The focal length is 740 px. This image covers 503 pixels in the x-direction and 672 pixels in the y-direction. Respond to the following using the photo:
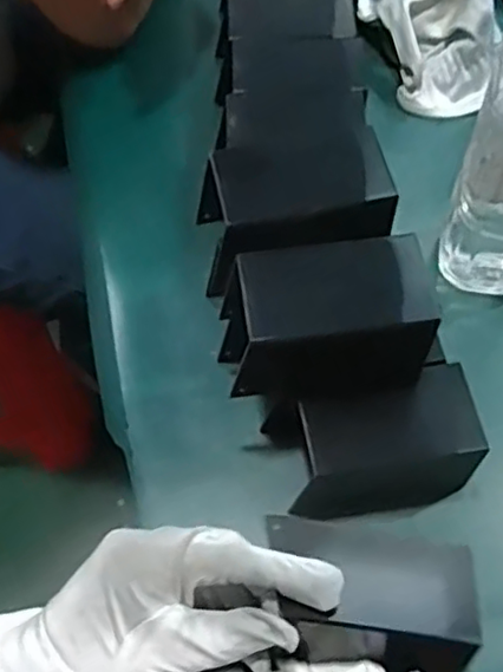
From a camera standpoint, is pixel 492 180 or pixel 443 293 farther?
pixel 443 293

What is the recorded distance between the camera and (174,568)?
1.046 feet

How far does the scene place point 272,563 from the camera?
1.063ft

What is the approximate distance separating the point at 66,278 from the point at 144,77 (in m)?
0.190

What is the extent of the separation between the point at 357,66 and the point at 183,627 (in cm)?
41.5

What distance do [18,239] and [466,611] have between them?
0.531 m

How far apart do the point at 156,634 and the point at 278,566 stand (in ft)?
0.205

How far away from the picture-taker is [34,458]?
3.918ft

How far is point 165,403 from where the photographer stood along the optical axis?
46.6 centimetres

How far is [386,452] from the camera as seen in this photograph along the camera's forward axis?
393 millimetres

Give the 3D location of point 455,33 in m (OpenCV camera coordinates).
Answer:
(0.153, -0.226, 0.599)

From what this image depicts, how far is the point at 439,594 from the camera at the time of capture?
0.340 metres

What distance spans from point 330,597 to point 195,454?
14.8 centimetres

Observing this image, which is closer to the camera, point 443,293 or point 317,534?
point 317,534

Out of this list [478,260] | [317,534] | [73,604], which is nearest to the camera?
[73,604]

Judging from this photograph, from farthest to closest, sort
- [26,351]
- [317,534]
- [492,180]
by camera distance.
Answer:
[26,351], [492,180], [317,534]

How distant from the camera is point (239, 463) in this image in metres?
0.442

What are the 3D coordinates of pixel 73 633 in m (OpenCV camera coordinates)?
(-0.081, 0.135, 0.319)

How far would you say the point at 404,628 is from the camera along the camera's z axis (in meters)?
0.327

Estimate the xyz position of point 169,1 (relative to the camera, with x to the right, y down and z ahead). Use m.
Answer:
(-0.073, -0.289, 0.684)

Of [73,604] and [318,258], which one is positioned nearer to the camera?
[73,604]

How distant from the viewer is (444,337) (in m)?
0.499

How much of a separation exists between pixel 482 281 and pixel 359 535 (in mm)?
219
